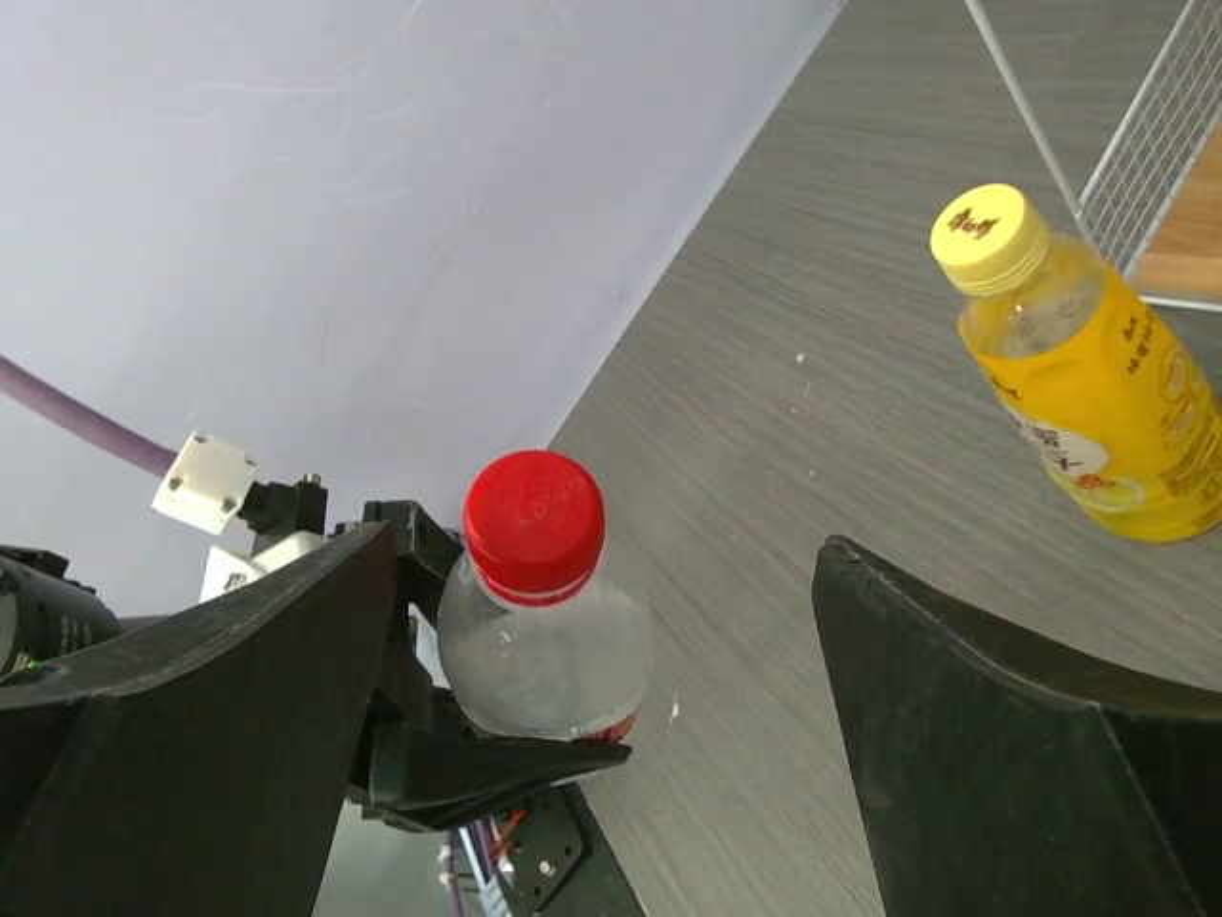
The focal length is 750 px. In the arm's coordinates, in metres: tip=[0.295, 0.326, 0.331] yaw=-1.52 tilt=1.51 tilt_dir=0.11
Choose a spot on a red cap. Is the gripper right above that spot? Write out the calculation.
Red cap: at (531, 514)
Where the gripper would land: (1086, 789)
Gap right in the picture ~ -0.014 m
Gap up in the picture ~ 0.012 m
Picture right, in the arm's axes = (cos(yaw), sin(yaw)) = (cos(-1.52), sin(-1.52)) = (0.051, -0.999)
Picture up, in the arm's axes = (-sin(yaw), cos(yaw)) = (0.999, 0.051)
Move = gap right * picture right + gap up * picture up = -0.014 * (0.051, -0.999) + 0.012 * (0.999, 0.051) = (0.011, 0.015) m
New position = tip + move = (0.295, 0.326) + (0.011, 0.015) = (0.306, 0.341) m
Distance to move = sqrt(0.011**2 + 0.015**2) = 0.019 m
Lined up (within 0.02 m)? 0.019 < 0.02, so yes
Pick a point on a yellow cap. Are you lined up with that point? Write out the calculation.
Yellow cap: at (990, 237)
Where the gripper would land: (1086, 789)
Gap right in the picture ~ 0.076 m, after correcting for the viewing angle (in raw pixels, the point is left of the landing spot)
Gap up in the picture ~ 0.111 m
Picture right, in the arm's axes = (cos(yaw), sin(yaw)) = (cos(-1.52), sin(-1.52)) = (0.051, -0.999)
Picture up, in the arm's axes = (-sin(yaw), cos(yaw)) = (0.999, 0.051)
Move = gap right * picture right + gap up * picture up = 0.076 * (0.051, -0.999) + 0.111 * (0.999, 0.051) = (0.115, -0.070) m
New position = tip + move = (0.295, 0.326) + (0.115, -0.070) = (0.410, 0.256) m
Distance to move = sqrt(0.115**2 + (-0.070)**2) = 0.135 m
Lined up (within 0.02 m)? 0.135 >= 0.02, so no
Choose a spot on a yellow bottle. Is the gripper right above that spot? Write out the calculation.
Yellow bottle: at (1096, 383)
Where the gripper would land: (1086, 789)
Gap right in the picture ~ 0.080 m
Gap up in the picture ~ 0.097 m
Picture right, in the arm's axes = (cos(yaw), sin(yaw)) = (cos(-1.52), sin(-1.52)) = (0.051, -0.999)
Picture up, in the arm's axes = (-sin(yaw), cos(yaw)) = (0.999, 0.051)
Move = gap right * picture right + gap up * picture up = 0.080 * (0.051, -0.999) + 0.097 * (0.999, 0.051) = (0.101, -0.075) m
New position = tip + move = (0.295, 0.326) + (0.101, -0.075) = (0.396, 0.251) m
Distance to move = sqrt(0.101**2 + (-0.075)**2) = 0.126 m
Lined up (within 0.02 m)? 0.126 >= 0.02, so no
